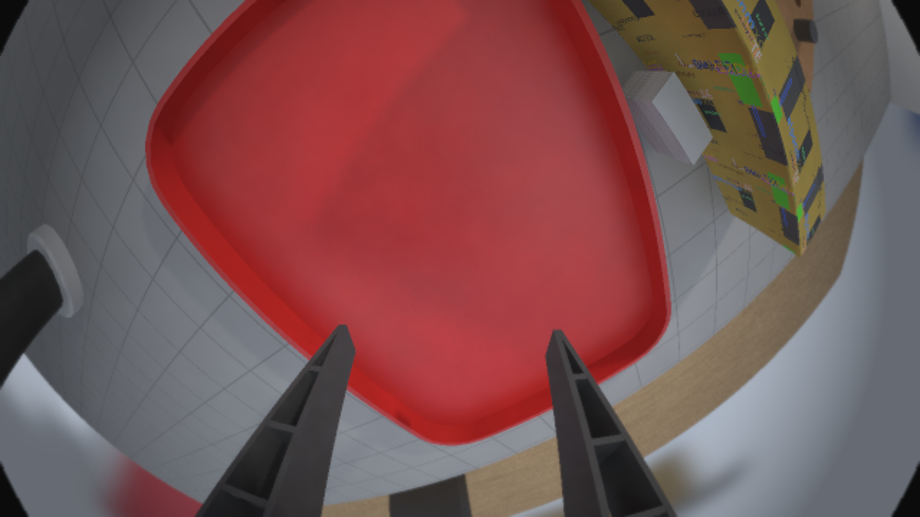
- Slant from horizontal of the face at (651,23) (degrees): 90
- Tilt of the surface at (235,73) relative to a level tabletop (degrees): 0
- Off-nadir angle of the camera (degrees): 30
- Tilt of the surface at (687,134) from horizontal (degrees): 0
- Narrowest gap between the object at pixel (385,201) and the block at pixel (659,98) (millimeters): 7
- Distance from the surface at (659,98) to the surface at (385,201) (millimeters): 131
